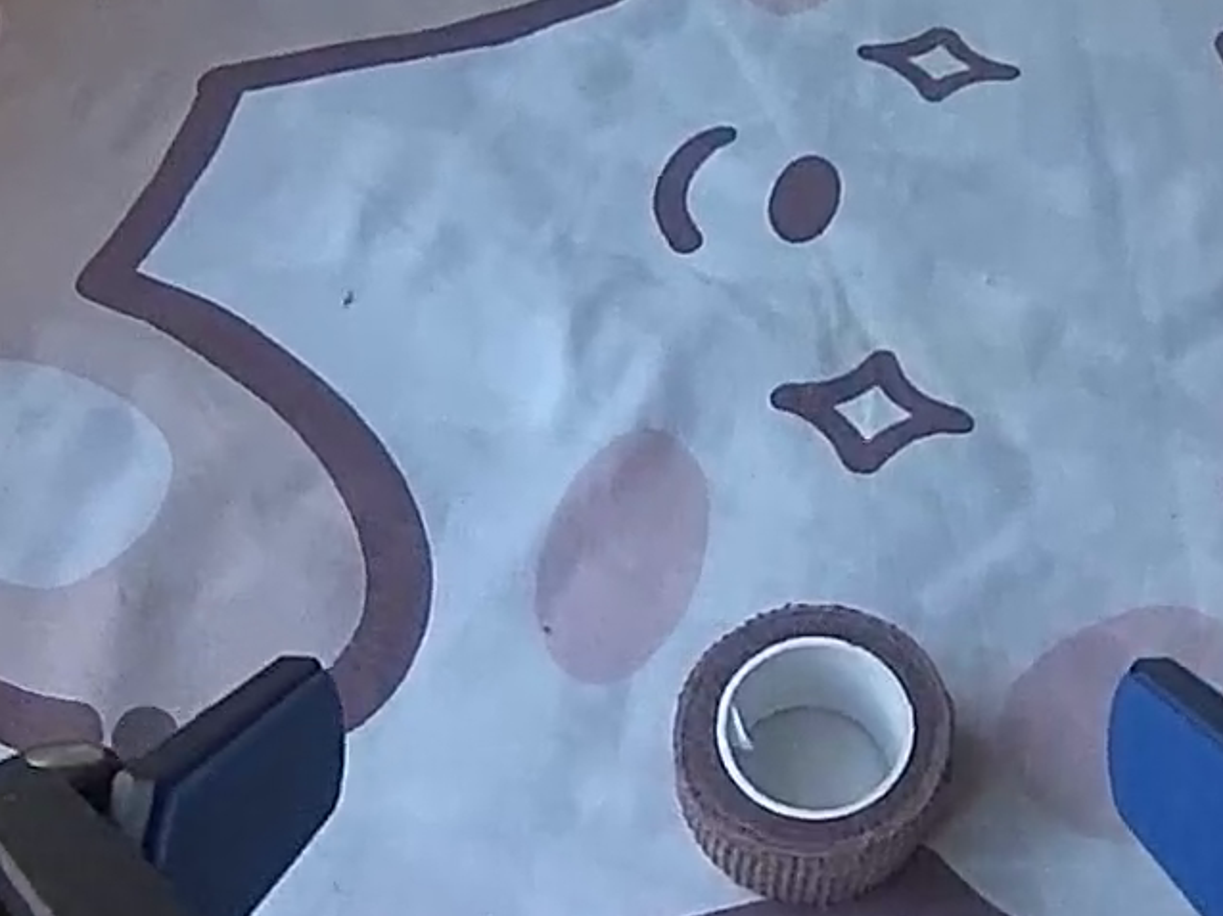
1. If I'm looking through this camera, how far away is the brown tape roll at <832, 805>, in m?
0.207 m.
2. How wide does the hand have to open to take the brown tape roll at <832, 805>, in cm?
4.0 cm.
